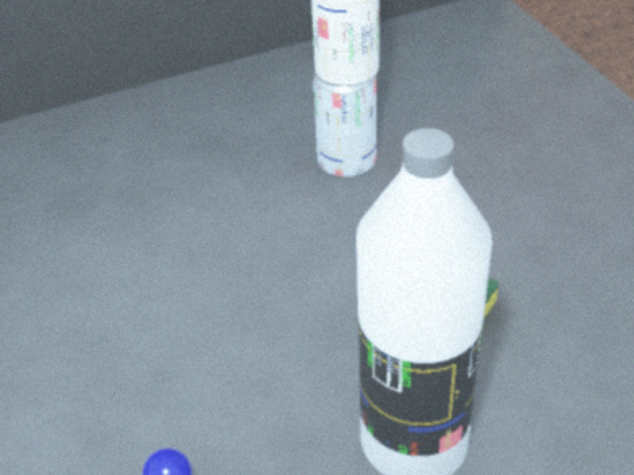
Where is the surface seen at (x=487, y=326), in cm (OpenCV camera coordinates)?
(15.6, 8.2, 84.7)

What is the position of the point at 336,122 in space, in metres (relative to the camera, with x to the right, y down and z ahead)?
(0.021, -0.122, 0.951)

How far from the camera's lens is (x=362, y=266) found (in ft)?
1.973

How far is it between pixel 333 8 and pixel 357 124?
0.462ft

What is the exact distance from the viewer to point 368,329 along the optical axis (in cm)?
63.5

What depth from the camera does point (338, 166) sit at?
3.257 ft

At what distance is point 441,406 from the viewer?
26.14 inches

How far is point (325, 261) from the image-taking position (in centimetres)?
91.4

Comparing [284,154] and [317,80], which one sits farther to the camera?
[284,154]

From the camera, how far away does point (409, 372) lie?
635 millimetres

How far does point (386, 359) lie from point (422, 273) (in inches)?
3.66

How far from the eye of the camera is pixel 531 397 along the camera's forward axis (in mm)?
790

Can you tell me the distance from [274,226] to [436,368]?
0.362m

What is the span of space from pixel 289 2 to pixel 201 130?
0.223 m

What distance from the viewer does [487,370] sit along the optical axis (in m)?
0.812

